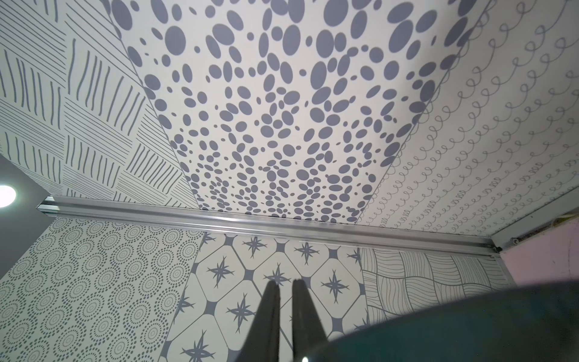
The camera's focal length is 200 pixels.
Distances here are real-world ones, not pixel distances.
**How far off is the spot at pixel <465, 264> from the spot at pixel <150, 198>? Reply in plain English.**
67.7 cm or so.

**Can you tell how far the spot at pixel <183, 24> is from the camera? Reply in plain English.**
About 19.6 cm from the camera.

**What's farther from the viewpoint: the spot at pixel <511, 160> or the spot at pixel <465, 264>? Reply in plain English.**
The spot at pixel <465, 264> is farther.

